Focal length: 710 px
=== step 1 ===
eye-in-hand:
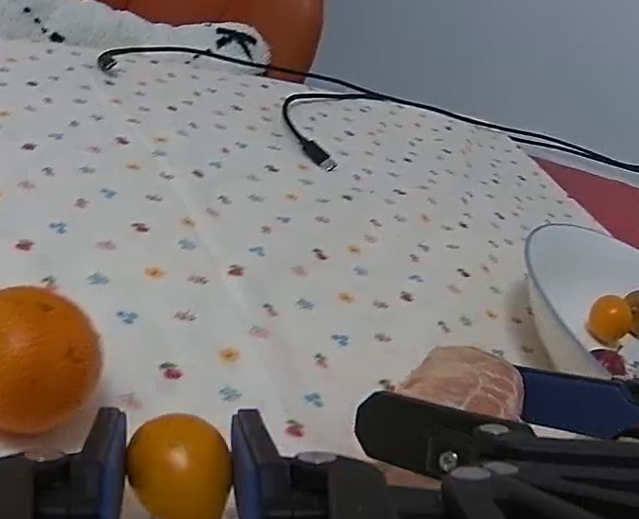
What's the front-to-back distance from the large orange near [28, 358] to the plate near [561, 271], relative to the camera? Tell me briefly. Something like 21.2 cm.
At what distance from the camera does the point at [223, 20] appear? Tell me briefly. Approximately 83.4 cm.
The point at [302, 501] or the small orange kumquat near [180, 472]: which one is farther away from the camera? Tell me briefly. Probably the small orange kumquat near [180, 472].
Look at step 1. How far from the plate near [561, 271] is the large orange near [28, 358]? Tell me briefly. They're about 29.9 cm apart.
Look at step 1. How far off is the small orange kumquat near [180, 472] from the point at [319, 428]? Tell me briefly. Best guess: 11.3 cm.
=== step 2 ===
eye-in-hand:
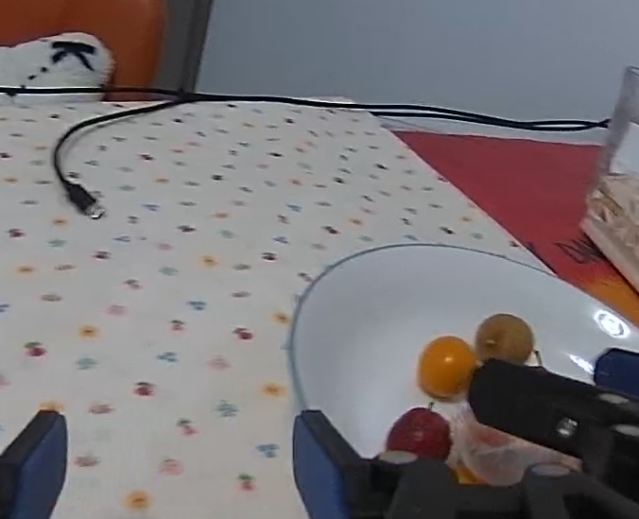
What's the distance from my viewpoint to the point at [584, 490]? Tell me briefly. Its depth is about 9.5 cm.
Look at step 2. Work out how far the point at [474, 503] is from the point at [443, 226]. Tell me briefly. Looks like 36.9 cm.
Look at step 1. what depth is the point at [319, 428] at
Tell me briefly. Roughly 23.7 cm from the viewpoint.
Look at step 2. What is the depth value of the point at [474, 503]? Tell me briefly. Roughly 9.8 cm from the viewpoint.
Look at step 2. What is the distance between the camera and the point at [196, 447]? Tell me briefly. 24.2 cm from the camera.
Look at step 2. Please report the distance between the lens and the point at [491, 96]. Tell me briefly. Approximately 108.6 cm.
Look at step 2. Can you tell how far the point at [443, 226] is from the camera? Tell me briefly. 45.8 cm from the camera.
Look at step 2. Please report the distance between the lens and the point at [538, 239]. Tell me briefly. Depth: 49.6 cm.
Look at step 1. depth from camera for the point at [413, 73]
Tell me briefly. The point at [413, 73] sits about 152.7 cm away.
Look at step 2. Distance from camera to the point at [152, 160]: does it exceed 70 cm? Nope
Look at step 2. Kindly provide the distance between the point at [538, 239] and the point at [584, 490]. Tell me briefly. ~42.1 cm
